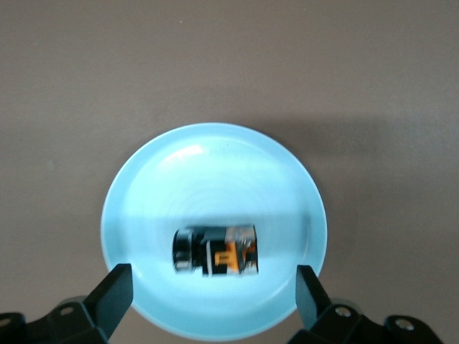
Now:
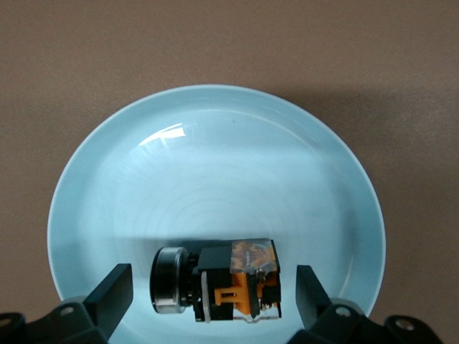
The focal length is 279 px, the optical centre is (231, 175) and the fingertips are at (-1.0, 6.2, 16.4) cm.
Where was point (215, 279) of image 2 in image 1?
[215, 248]
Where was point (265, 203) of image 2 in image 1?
[247, 199]
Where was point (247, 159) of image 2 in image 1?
[236, 170]
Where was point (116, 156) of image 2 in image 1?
[148, 168]
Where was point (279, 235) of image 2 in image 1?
[257, 220]
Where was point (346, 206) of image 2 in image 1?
[301, 201]
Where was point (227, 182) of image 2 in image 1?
[223, 185]
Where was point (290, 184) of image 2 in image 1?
[265, 186]
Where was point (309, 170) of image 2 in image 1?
[277, 177]
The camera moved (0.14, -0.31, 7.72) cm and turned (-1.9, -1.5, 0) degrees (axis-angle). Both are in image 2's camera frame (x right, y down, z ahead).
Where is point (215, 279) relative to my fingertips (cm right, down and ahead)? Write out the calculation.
Match in image 1: (215, 248)
Lens distortion: small
Without the rotation = (215, 248) rotated by (1.9, 1.5, 0) degrees = (222, 238)
Parallax in y = 238 − 279 = -41 px
Pixels from centre = 238 − 175 = 63 px
Depth = (focal length × move down − pixels from centre × move ahead) / parallax = (279 × (-0.31) − 63 × 7.72) / (-41) = (-86.49 − 486.36) / (-41) = -572.85 / (-41) = 14.0 cm
Right of the camera = (x − centre x) × depth / focal length = (215 − 231) × 14.0 / 279 = -0.8 cm
Down from the camera = (y − centre y) × depth / focal length = (279 − 175) × 14.0 / 279 = 5.2 cm
From the fingertips = (right, down, depth) − fingertips = (-0.8, 5.2, 14.0) − (-1.0, 6.2, 16.4) = (0.2, -1.0, -2.4) cm
Is that point where the fingertips would close? maybe
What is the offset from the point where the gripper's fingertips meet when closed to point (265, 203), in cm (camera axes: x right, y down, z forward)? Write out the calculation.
Match in image 1: (247, 199)
Lens distortion: small
Without the rotation = (247, 199) rotated by (1.9, 1.5, 0) degrees = (254, 190)
Parallax in y = 190 − 203 = -13 px
Pixels from centre = 190 − 175 = 15 px
Depth = (focal length × move down − pixels from centre × move ahead) / parallax = (279 × (-0.31) − 15 × 7.72) / (-13) = (-86.49 − 115.8) / (-13) = -202.29 / (-13) = 15.6 cm
Right of the camera = (x − centre x) × depth / focal length = (265 − 231) × 15.6 / 279 = 1.9 cm
Down from the camera = (y − centre y) × depth / focal length = (203 − 175) × 15.6 / 279 = 1.6 cm
From the fingertips = (right, down, depth) − fingertips = (1.9, 1.6, 15.6) − (-1.0, 6.2, 16.4) = (2.9, -4.6, -0.8) cm
Is that point where the fingertips would close? no
